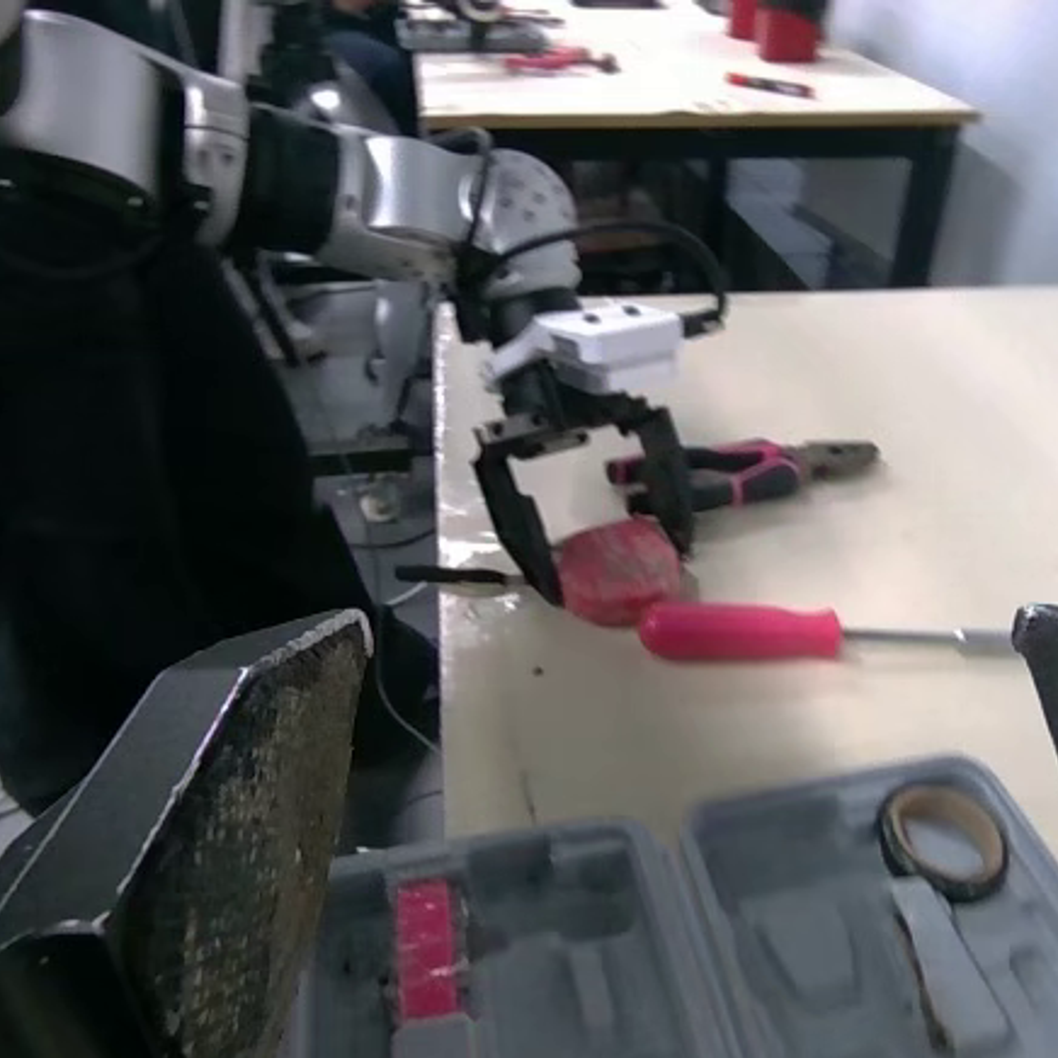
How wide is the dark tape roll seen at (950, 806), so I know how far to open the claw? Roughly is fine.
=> approximately 4 cm
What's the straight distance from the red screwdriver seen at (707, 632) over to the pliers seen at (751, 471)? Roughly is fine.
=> approximately 13 cm
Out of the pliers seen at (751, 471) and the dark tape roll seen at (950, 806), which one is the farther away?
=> the pliers
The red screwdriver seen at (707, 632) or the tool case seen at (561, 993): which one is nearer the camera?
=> the tool case
